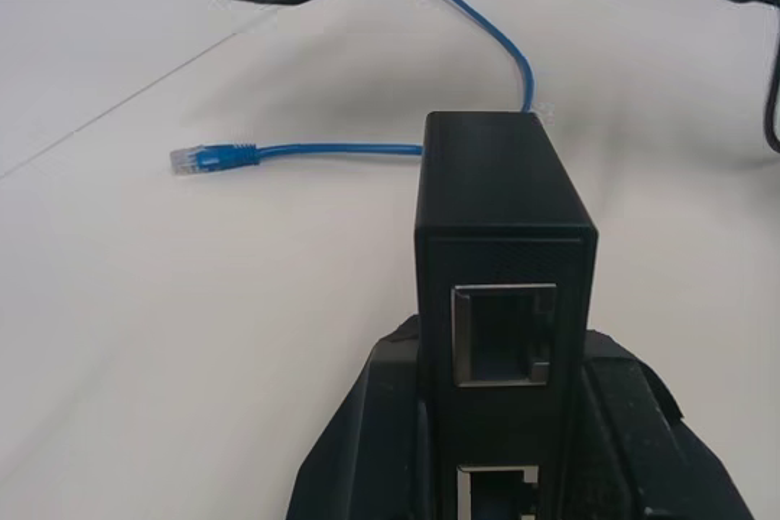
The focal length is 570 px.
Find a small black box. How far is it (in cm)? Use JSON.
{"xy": [504, 228], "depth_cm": 6.5}
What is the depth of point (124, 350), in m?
0.191
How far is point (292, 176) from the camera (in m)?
0.256
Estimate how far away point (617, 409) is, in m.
0.067
